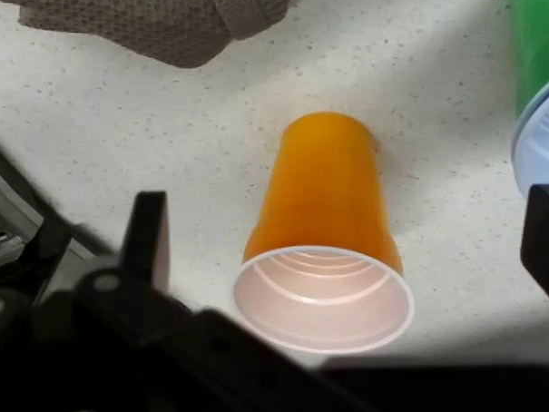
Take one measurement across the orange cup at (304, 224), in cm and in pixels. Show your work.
True size ≈ 12.6 cm
Endpoints: (282, 136), (337, 353)
Apparent size = √((337 − 282)² + (353 − 136)²) = 224 px
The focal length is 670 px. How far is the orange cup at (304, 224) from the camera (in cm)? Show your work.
Depth = focal length × true size ÷ apparent size = 670 × 12.6 ÷ 224 = 37.7 cm
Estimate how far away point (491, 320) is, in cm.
51.4
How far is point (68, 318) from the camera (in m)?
0.11
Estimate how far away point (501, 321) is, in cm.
51.1
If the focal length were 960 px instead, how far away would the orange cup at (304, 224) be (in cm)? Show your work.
Depth = focal length × true size ÷ apparent size = 960 × 12.6 ÷ 224 = 54.0 cm
